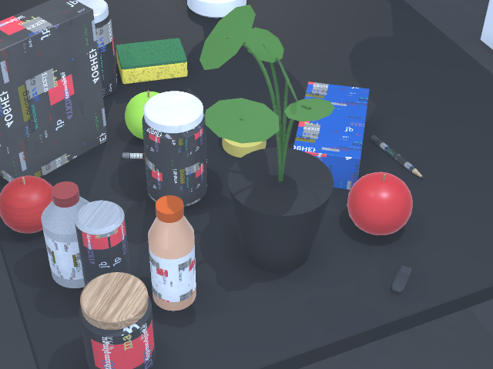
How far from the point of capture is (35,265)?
1.011 meters

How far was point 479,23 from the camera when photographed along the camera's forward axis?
291.1 centimetres

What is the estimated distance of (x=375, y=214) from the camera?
3.330 feet

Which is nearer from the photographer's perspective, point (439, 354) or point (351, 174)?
point (351, 174)

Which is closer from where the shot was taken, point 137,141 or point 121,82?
point 137,141

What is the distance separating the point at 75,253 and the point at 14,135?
0.211 meters

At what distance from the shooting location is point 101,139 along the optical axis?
1193mm

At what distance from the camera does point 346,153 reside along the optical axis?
1100mm

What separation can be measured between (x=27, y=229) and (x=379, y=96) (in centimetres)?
58.6

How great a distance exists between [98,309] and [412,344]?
3.768 feet

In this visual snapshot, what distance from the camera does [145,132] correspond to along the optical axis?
40.57 inches

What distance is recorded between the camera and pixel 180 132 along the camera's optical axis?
1.014 meters

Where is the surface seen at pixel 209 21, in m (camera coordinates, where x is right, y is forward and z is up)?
(-0.066, 1.470, 0.290)

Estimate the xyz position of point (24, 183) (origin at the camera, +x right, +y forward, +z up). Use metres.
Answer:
(-0.273, 1.020, 0.001)

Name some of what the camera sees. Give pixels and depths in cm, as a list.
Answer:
- sponge [151,61]: 130.4 cm
- plug [400,280]: 99.4 cm

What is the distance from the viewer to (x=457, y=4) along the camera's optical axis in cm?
301.4

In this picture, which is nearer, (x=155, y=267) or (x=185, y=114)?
(x=155, y=267)

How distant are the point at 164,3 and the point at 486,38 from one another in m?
1.599
